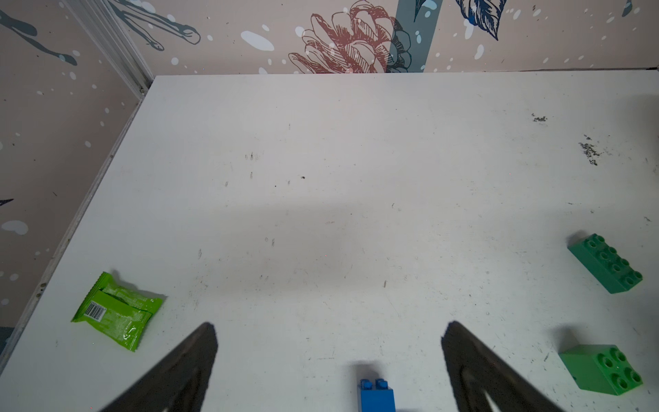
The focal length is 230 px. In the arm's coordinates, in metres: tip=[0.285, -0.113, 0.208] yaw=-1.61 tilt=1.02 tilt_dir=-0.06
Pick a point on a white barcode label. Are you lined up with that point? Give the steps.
White barcode label: at (94, 311)
Where the gripper would land, going straight down: (322, 345)
Offset right in the picture ≈ -0.262 m
Offset up in the picture ≈ 0.033 m
Picture right, in the arm's axes = (cos(yaw), sin(yaw)) = (cos(-1.61), sin(-1.61)) = (-0.039, -0.999)
Picture up, in the arm's axes = (-sin(yaw), cos(yaw)) = (0.999, -0.039)
Move = offset right * picture right + offset up * picture up = -0.262 * (-0.039, -0.999) + 0.033 * (0.999, -0.039) = (0.043, 0.260) m
Goal = tip + move = (0.285, -0.113) + (0.043, 0.260) = (0.328, 0.147) m
Distance to move = sqrt(0.043^2 + 0.260^2) = 0.264 m
Lined up (within 0.02 m)? 0.264 >= 0.02, so no
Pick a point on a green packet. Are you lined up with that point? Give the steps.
Green packet: at (115, 309)
Where the gripper would land, going straight down: (322, 345)
Offset right in the picture ≈ -0.239 m
Offset up in the picture ≈ 0.034 m
Picture right, in the arm's axes = (cos(yaw), sin(yaw)) = (cos(-1.61), sin(-1.61)) = (-0.039, -0.999)
Picture up, in the arm's axes = (-sin(yaw), cos(yaw)) = (0.999, -0.039)
Move = offset right * picture right + offset up * picture up = -0.239 * (-0.039, -0.999) + 0.034 * (0.999, -0.039) = (0.043, 0.237) m
Goal = tip + move = (0.285, -0.113) + (0.043, 0.237) = (0.328, 0.124) m
Distance to move = sqrt(0.043^2 + 0.237^2) = 0.241 m
Lined up (within 0.02 m)? 0.241 >= 0.02, so no
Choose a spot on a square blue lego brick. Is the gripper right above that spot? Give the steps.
Square blue lego brick: at (378, 398)
Where the gripper would land, going straight down: (322, 345)
Offset right in the picture ≈ 0.053 m
Offset up in the picture ≈ -0.041 m
Picture right, in the arm's axes = (cos(yaw), sin(yaw)) = (cos(-1.61), sin(-1.61)) = (-0.039, -0.999)
Picture up, in the arm's axes = (-sin(yaw), cos(yaw)) = (0.999, -0.039)
Move = offset right * picture right + offset up * picture up = 0.053 * (-0.039, -0.999) + (-0.041) * (0.999, -0.039) = (-0.043, -0.051) m
Goal = tip + move = (0.285, -0.113) + (-0.043, -0.051) = (0.242, -0.164) m
Distance to move = sqrt((-0.043)^2 + (-0.051)^2) = 0.067 m
Lined up (within 0.02 m)? 0.067 >= 0.02, so no
